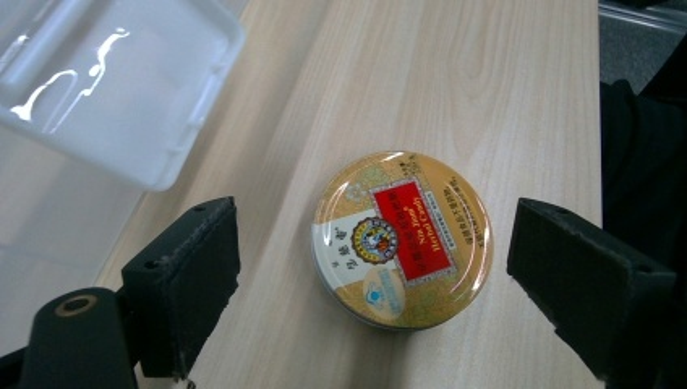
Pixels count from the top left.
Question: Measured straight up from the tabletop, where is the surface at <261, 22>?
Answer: It's 0.0 in up.

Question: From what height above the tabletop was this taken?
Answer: The camera is at 6.0 in.

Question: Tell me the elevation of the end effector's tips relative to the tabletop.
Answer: The drop is 1.8 in.

